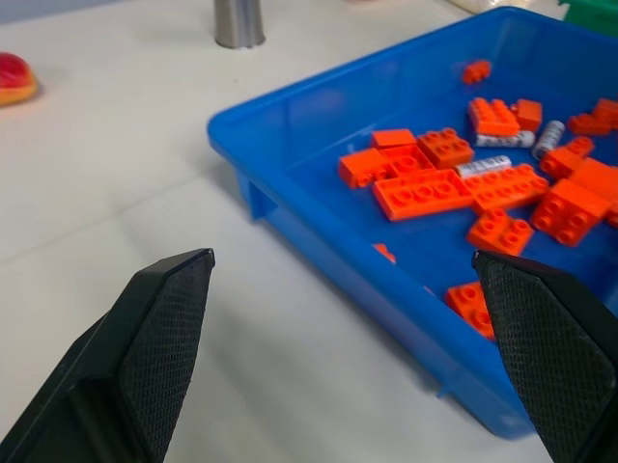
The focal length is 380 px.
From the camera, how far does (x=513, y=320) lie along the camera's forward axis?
8.3 cm

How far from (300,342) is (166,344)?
5.18 inches

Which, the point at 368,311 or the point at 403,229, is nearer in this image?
the point at 368,311

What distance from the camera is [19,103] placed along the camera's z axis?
0.337m

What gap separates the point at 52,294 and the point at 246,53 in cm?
32.5

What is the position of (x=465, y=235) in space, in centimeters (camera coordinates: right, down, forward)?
(10.0, 0.0, 24.1)

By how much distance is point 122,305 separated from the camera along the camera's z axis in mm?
68

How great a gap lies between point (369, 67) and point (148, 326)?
0.864 feet

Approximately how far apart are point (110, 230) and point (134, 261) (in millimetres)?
34

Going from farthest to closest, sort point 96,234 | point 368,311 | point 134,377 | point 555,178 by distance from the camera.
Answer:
point 555,178
point 96,234
point 368,311
point 134,377

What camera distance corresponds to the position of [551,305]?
0.068m

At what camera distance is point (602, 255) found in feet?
0.767

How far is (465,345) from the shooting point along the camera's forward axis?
0.433ft

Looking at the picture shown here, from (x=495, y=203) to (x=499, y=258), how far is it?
17.8 centimetres

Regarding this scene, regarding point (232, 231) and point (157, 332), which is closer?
point (157, 332)

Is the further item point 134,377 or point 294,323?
point 294,323

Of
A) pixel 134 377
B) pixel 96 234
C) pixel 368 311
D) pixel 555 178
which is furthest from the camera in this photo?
pixel 555 178

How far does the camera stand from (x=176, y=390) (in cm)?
7.5

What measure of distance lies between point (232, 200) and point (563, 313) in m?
0.222

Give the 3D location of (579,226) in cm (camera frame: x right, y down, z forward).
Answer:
(16.1, -0.6, 22.2)

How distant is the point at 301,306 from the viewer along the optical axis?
210 millimetres

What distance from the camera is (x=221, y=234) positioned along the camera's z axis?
9.52 inches

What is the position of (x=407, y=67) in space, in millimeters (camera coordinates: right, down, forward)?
(79, -137, 304)
